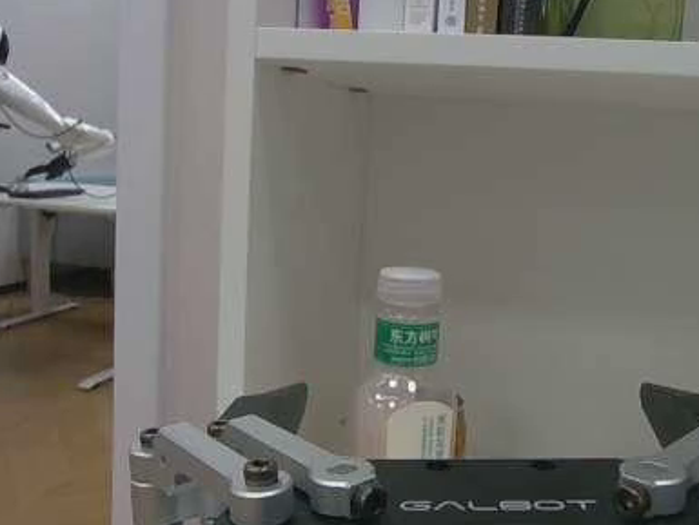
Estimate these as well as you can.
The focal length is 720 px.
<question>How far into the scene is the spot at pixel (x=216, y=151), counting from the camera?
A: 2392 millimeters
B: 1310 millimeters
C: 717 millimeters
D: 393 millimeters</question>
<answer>C: 717 millimeters</answer>
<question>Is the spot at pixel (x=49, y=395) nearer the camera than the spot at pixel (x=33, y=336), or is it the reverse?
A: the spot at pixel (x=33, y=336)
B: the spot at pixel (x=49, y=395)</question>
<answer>B: the spot at pixel (x=49, y=395)</answer>
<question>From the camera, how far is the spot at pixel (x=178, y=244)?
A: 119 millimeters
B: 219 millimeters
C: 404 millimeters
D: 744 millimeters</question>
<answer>D: 744 millimeters</answer>
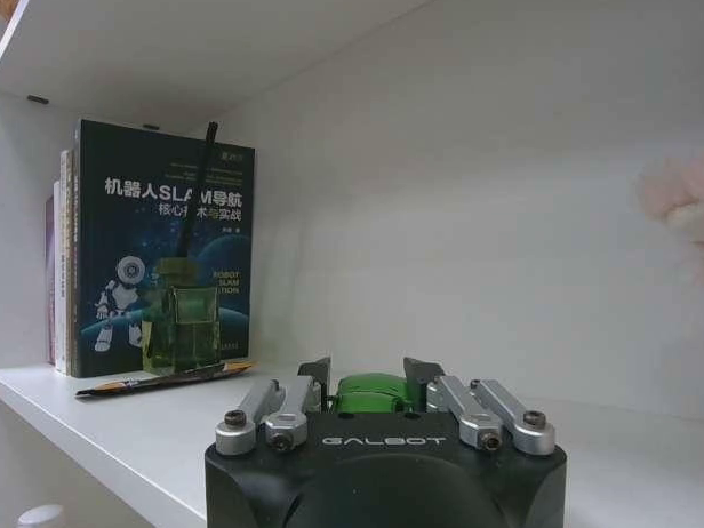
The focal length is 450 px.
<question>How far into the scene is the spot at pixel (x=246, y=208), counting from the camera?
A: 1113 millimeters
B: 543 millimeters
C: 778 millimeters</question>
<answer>B: 543 millimeters</answer>
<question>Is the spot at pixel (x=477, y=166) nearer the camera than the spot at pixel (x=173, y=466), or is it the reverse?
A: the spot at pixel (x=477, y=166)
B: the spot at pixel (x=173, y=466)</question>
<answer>B: the spot at pixel (x=173, y=466)</answer>
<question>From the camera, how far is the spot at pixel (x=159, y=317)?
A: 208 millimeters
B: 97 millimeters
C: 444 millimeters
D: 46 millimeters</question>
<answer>C: 444 millimeters</answer>
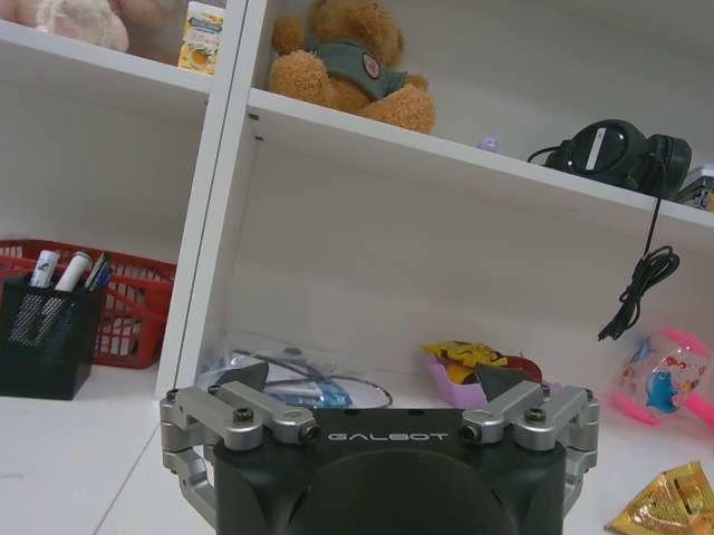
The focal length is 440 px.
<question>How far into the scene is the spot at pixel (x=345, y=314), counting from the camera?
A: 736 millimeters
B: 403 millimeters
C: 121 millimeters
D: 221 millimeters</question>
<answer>A: 736 millimeters</answer>
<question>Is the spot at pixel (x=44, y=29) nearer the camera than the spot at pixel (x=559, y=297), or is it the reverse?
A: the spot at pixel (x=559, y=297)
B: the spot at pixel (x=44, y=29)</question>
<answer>B: the spot at pixel (x=44, y=29)</answer>
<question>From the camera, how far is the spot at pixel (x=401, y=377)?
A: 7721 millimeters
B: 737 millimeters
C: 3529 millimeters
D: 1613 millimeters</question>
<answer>B: 737 millimeters</answer>
